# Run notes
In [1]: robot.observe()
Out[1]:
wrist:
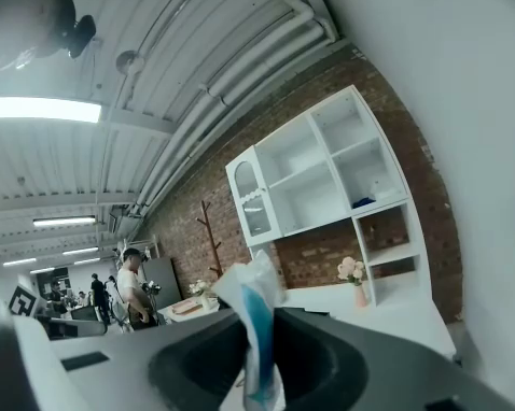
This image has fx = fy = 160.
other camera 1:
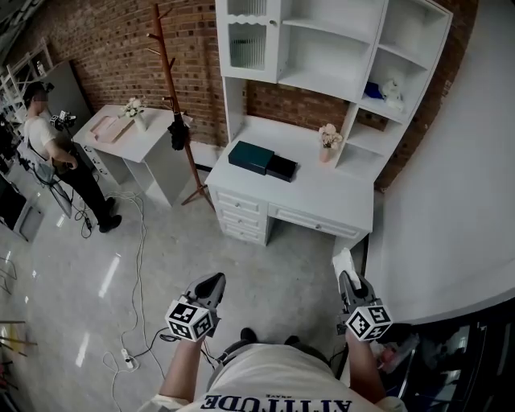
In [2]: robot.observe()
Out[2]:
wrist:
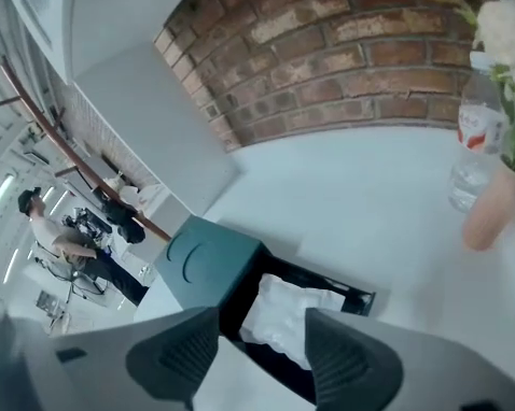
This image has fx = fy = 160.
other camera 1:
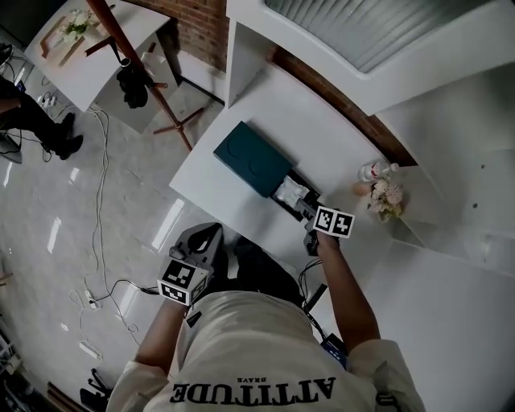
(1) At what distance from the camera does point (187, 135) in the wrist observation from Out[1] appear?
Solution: 1.88m
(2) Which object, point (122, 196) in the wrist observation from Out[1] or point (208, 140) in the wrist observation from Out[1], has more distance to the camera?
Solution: point (122, 196) in the wrist observation from Out[1]
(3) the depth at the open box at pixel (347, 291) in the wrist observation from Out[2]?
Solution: 0.15m
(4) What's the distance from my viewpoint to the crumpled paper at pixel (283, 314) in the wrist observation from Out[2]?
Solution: 0.18m
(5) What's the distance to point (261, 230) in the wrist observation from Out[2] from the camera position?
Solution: 0.34m
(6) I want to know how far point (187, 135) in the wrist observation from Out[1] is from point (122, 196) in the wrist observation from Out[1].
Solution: 2.12m
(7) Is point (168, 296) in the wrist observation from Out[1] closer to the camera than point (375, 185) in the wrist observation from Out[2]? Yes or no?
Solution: no
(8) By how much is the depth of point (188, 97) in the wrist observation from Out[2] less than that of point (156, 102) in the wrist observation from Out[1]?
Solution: 1.07m
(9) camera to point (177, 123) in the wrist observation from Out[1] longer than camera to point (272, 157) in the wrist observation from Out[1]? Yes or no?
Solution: yes
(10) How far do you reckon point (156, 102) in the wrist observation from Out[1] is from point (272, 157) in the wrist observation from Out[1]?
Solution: 1.44m
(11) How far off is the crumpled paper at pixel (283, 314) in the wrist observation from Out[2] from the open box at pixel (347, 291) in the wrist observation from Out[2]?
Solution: 0.09m
